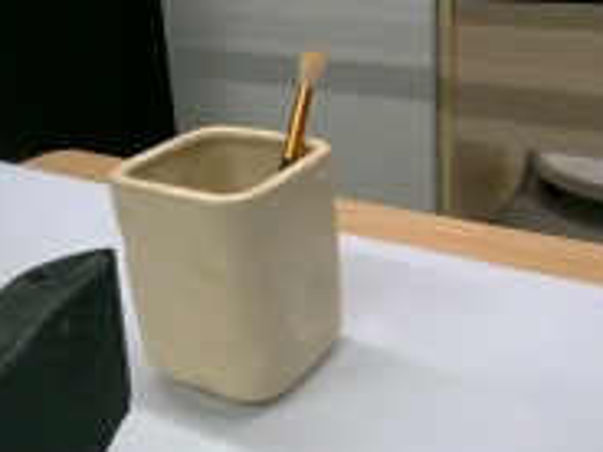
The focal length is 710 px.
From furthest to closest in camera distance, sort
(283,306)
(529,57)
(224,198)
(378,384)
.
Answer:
(529,57)
(378,384)
(283,306)
(224,198)

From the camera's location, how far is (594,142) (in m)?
1.416

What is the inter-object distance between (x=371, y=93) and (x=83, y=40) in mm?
650

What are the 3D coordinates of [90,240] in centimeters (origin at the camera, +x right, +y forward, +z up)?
(-14.8, 52.0, -1.1)

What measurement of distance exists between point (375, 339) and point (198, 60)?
5.305 feet

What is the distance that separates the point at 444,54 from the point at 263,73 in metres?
0.482

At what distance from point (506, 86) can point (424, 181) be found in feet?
0.954

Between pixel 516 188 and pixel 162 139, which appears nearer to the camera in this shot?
pixel 162 139

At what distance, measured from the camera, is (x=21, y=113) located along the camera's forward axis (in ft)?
5.531

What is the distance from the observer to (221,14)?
1.785 metres

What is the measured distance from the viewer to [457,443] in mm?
297

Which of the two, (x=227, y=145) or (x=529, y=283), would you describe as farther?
(x=529, y=283)

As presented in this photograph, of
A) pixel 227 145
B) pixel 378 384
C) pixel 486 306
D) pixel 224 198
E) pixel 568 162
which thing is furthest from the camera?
pixel 568 162

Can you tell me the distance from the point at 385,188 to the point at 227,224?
4.735 feet

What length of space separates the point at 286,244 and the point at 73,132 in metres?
1.558

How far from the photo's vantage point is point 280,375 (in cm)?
32.5

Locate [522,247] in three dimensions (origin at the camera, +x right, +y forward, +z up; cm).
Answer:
(15.9, 49.8, -1.5)

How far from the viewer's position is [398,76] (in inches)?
61.76

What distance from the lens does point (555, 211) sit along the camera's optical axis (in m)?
1.936

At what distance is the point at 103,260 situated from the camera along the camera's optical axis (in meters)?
0.091

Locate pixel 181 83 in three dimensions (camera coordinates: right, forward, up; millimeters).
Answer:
(-314, 1952, 381)

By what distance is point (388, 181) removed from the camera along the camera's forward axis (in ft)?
5.556
